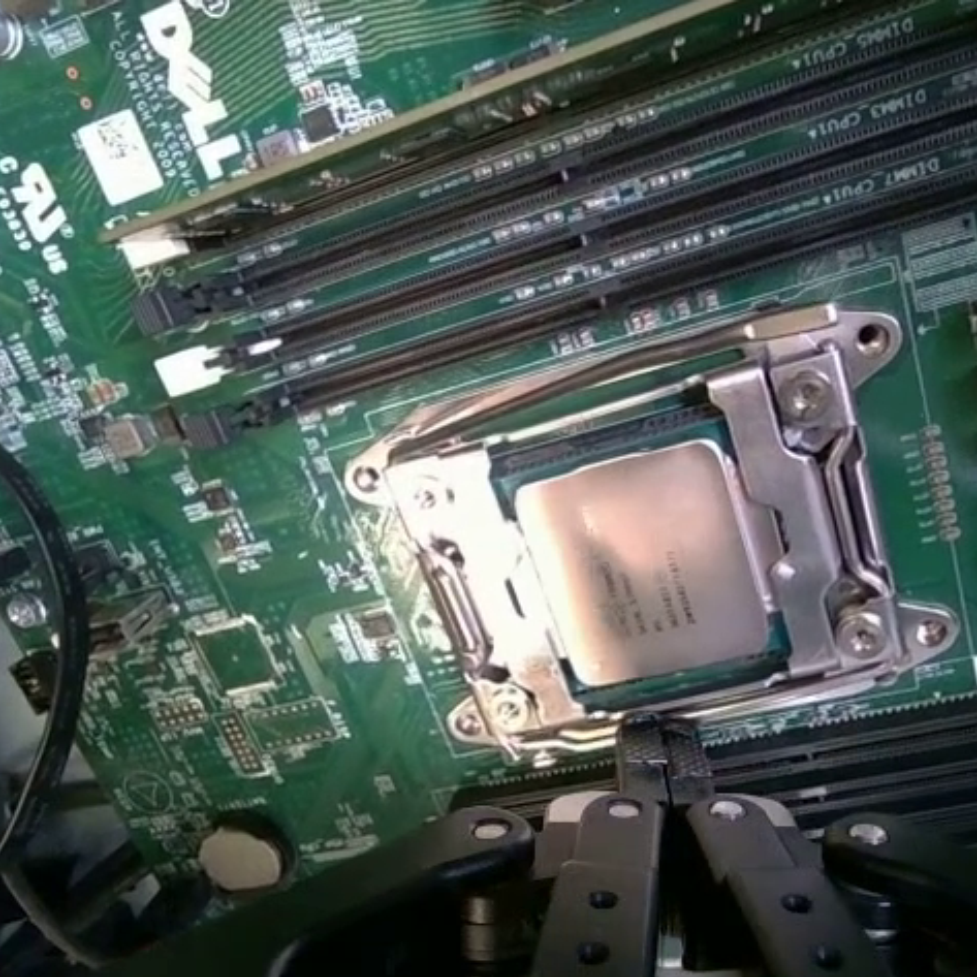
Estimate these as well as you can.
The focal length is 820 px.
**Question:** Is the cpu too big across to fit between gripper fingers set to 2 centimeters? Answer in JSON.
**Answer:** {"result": true}

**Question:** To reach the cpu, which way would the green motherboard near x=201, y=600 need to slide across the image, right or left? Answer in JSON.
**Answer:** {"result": "right"}

